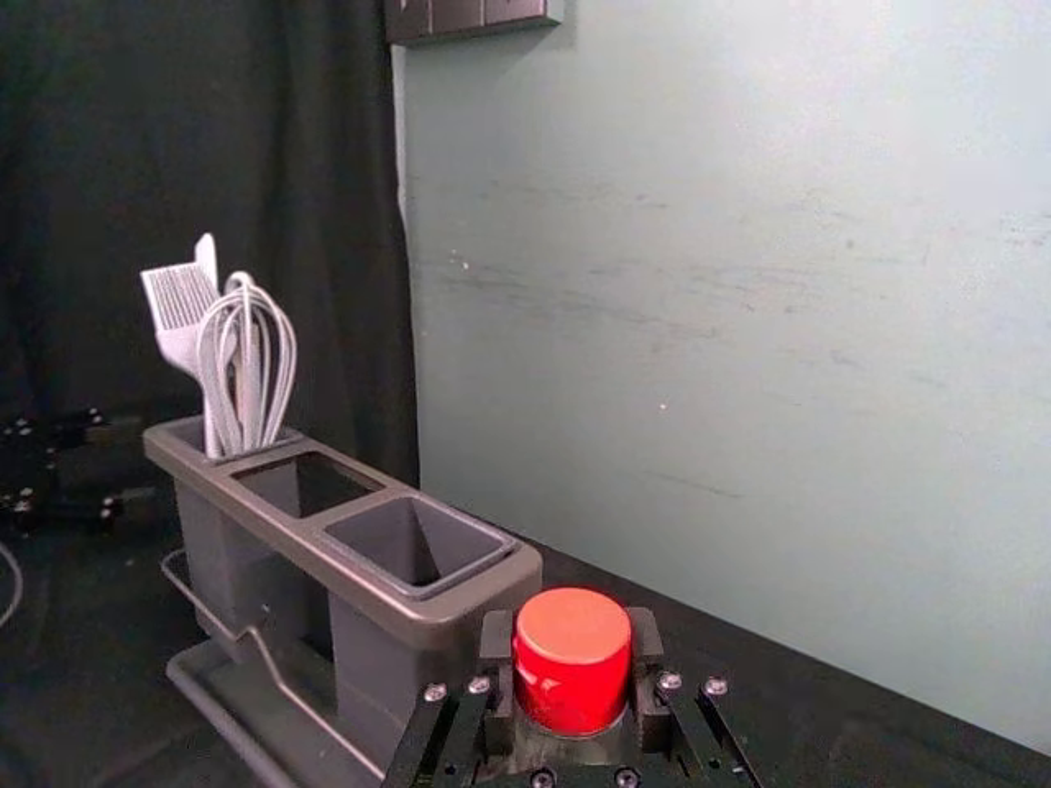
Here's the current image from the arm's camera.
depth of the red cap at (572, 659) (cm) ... 13.2
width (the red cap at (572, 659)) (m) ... 0.025
